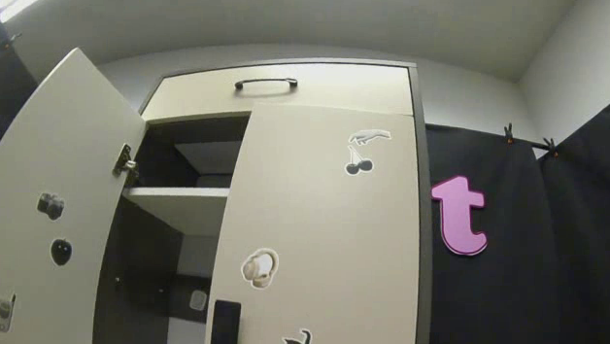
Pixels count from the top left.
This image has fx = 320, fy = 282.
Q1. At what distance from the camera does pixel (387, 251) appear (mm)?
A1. 368

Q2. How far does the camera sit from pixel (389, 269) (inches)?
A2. 13.9

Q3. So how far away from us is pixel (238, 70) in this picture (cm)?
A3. 63.4

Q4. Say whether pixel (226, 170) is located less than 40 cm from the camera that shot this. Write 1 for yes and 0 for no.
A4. 0

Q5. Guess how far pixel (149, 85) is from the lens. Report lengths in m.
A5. 1.982

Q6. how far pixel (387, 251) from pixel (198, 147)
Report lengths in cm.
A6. 50.6

